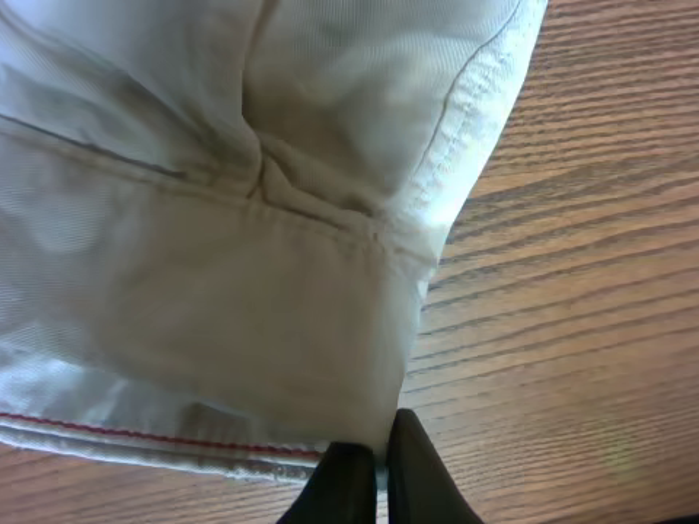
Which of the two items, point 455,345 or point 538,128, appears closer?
point 538,128

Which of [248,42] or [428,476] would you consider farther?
[248,42]

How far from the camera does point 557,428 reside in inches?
7.74

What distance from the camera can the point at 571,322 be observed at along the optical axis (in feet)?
0.561

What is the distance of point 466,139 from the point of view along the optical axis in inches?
5.22

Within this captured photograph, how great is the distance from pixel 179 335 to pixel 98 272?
0.028m

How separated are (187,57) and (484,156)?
0.085 m

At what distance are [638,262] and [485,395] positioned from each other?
75 mm

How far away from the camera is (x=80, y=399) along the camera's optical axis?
14.2cm

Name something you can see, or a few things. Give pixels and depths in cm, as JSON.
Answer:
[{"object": "shorts", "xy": [210, 277], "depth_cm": 13.5}]

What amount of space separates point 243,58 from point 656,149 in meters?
0.127

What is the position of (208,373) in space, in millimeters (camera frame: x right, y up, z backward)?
(-39, -31, -136)

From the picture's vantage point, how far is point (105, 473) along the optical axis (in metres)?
0.180

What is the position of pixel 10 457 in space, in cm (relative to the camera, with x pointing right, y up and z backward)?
(-11.8, -6.9, -17.2)

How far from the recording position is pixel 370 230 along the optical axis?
13.9cm

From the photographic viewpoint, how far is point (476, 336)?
0.556 ft

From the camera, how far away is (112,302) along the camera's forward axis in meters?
0.133
